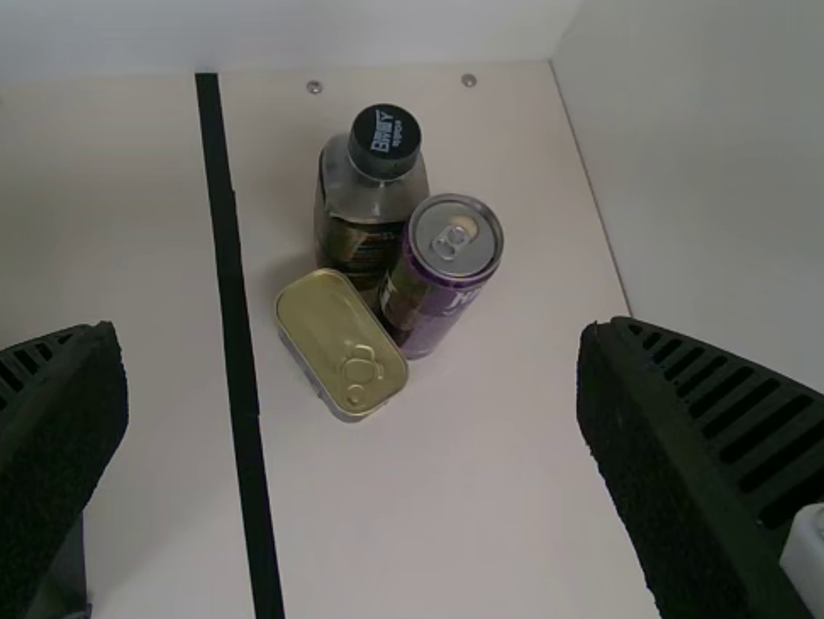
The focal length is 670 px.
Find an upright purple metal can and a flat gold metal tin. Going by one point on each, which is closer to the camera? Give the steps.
Upright purple metal can: pixel (441, 289), depth ≈ 36.9 cm
Flat gold metal tin: pixel (339, 338), depth ≈ 44.3 cm
Comparison: 36.9 < 44.3
Answer: upright purple metal can
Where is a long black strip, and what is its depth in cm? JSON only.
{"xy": [238, 367], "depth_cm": 47.2}
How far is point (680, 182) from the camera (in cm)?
47.4
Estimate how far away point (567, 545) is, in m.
0.466
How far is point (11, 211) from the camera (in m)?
0.486
